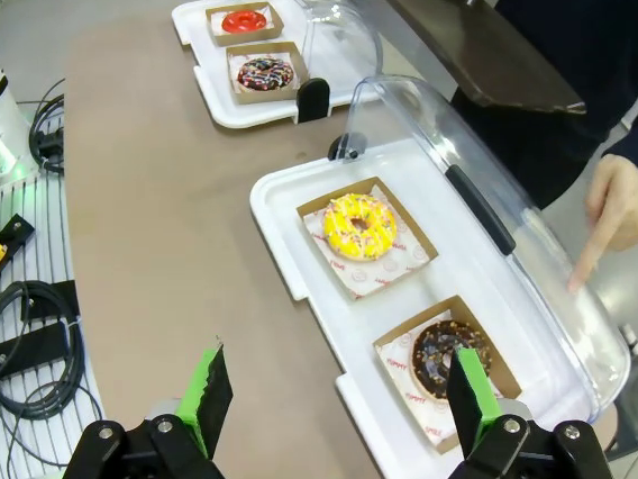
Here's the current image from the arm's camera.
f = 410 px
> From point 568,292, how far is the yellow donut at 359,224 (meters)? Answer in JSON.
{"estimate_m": 0.274}
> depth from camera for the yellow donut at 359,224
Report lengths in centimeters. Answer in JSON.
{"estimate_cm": 51.7}
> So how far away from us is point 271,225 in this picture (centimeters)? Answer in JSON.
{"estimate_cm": 50.0}
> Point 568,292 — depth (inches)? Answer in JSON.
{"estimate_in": 12.2}
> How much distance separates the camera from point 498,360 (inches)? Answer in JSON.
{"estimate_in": 16.8}
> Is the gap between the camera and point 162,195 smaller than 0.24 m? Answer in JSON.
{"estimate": false}
